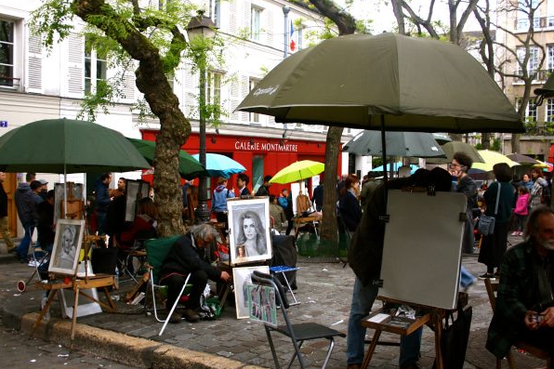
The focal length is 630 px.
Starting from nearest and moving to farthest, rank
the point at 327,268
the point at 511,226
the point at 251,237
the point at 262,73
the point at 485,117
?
the point at 485,117, the point at 251,237, the point at 327,268, the point at 511,226, the point at 262,73

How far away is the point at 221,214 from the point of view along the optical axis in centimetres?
1250

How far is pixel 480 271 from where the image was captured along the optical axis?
1106cm

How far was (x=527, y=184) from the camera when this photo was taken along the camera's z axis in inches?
769

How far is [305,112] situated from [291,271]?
333 centimetres

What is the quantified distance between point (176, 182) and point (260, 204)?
86.8 inches

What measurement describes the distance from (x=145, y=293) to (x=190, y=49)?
191 inches

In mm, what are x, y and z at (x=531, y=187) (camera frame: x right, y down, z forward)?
(7696, 85, 19011)

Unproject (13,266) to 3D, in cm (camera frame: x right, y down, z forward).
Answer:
(-525, 163, 1243)

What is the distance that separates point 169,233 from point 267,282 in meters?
5.32

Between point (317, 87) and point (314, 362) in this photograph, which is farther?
point (314, 362)

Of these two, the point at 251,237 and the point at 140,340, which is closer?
the point at 140,340

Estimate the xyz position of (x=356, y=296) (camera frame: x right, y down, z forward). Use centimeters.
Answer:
(61, 86, 481)

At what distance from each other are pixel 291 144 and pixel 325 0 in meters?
19.4

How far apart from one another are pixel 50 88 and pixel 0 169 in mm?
10898

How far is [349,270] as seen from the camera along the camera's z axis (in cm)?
1084

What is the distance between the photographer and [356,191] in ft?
40.0

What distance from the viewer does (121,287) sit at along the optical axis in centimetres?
922

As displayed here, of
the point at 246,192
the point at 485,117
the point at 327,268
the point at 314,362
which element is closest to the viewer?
the point at 485,117

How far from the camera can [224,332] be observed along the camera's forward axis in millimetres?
6560

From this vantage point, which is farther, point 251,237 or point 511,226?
point 511,226

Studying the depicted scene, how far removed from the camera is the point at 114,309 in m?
7.60

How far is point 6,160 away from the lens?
22.1 feet
